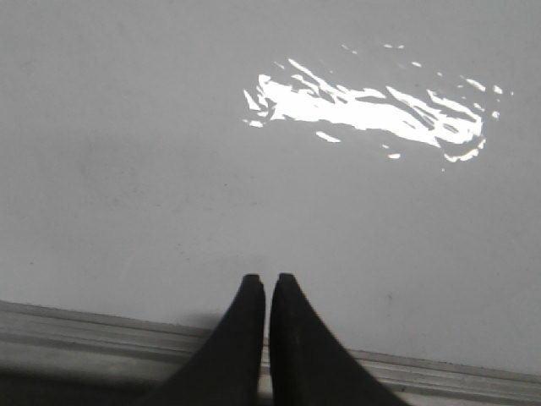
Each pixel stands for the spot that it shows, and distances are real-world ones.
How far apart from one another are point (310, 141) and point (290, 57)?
0.115ft

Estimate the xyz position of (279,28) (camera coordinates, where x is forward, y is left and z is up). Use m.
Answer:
(0.169, -0.003, 0.063)

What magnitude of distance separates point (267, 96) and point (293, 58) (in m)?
0.019

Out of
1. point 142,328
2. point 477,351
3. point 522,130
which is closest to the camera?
point 142,328

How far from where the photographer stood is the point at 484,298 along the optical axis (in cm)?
16.4

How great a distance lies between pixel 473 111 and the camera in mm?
177

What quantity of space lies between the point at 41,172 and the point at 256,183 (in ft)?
0.243

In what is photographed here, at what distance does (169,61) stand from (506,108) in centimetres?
14.3

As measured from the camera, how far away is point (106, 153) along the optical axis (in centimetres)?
14.9

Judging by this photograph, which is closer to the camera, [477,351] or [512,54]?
[477,351]

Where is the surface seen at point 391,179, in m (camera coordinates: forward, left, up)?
(0.166, -0.048, 0.003)

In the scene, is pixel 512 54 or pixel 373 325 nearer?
pixel 373 325

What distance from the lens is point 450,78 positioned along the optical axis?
179 millimetres

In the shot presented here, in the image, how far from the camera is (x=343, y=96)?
0.553 ft

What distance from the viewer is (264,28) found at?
167 millimetres

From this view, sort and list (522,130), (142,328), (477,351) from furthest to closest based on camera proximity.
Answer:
(522,130)
(477,351)
(142,328)

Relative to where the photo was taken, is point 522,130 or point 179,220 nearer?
point 179,220

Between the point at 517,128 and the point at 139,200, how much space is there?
0.159 m

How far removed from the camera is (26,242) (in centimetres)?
13.9

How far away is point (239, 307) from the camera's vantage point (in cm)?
9.2

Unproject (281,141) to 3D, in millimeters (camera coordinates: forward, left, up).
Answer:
(161, -4, 17)

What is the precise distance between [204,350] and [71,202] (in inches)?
3.59

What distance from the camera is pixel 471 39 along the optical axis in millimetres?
184
